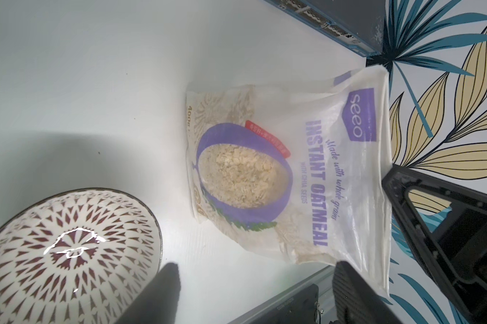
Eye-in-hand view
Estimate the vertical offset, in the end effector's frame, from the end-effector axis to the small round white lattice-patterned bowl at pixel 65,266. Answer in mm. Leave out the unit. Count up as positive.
-95
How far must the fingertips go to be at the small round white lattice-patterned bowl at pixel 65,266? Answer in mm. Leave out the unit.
197
